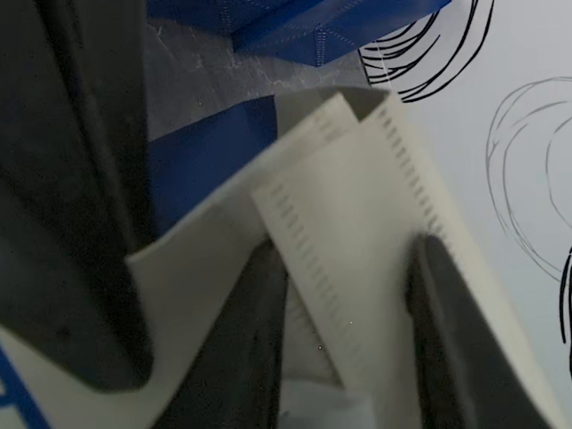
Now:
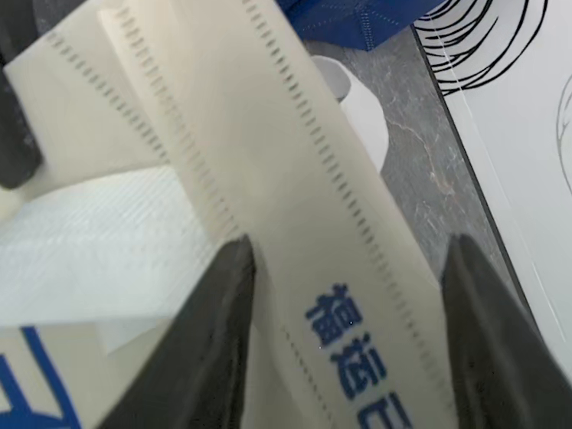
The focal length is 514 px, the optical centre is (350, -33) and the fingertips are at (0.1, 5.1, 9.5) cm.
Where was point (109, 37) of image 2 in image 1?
[262, 217]
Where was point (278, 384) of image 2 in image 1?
out of view
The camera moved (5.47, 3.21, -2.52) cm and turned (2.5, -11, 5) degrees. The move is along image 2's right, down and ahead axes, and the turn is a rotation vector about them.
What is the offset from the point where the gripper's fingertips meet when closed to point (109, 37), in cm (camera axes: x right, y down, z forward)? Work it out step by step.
Same point in image 1: (262, 217)
Lens distortion: small
Without the rotation = (262, 217) rotated by (-2.5, 11, -5) degrees = (384, 245)
Parallax in x = 384 − 109 = 275 px
Pixels from centre = 384 − 350 = 34 px
Depth = (focal length × move right − pixels from centre × move ahead) / parallax = (514 × 5.47 − 34 × (-2.52)) / 275 = (2811.58 − (-85.68)) / 275 = 2897.26 / 275 = 10.5 cm
Right of the camera = (x − centre x) × depth / focal length = (109 − 350) × 10.5 / 514 = -4.9 cm
Down from the camera = (y − centre y) × depth / focal length = (37 − (-33)) × 10.5 / 514 = 1.4 cm
From the fingertips = (right, down, depth) − fingertips = (-4.9, 1.4, 10.5) − (0.1, 5.1, 9.5) = (-5.0, -3.7, 1.0) cm
Between the fingers? no
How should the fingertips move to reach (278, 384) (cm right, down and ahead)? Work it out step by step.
Same point in image 1: out of view, so can't triangulate
Estimated depth ≈ 10.1 cm
Right of the camera ≈ -1.4 cm
Down from the camera ≈ 7.7 cm
From the fingertips = (right, down, depth) − fingertips = (-1.4, 7.7, 10.1) − (0.1, 5.1, 9.5) = (-1.5, 2.6, 0.6) cm
Between the fingers? no
